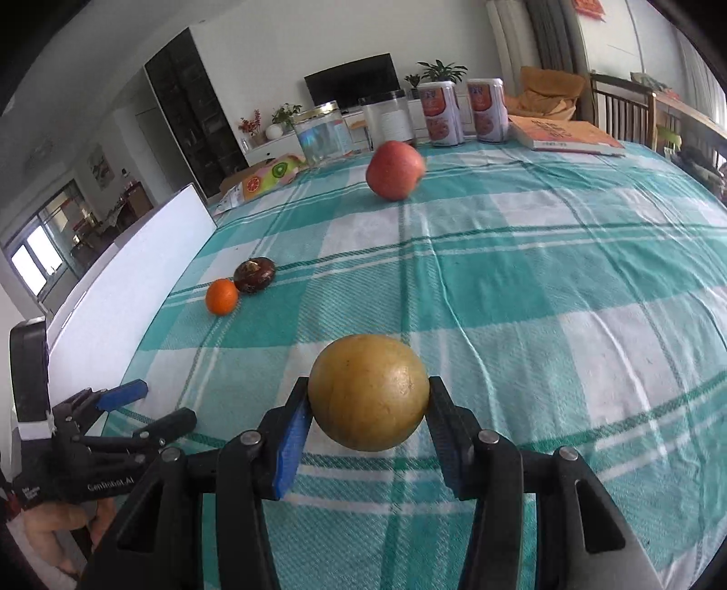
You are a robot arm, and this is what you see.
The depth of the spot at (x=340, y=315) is 197 millimeters.
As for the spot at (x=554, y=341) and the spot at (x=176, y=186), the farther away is the spot at (x=176, y=186).
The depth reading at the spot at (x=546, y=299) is 155 millimeters.
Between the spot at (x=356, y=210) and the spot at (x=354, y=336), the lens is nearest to the spot at (x=354, y=336).
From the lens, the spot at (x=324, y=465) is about 125 millimeters away.
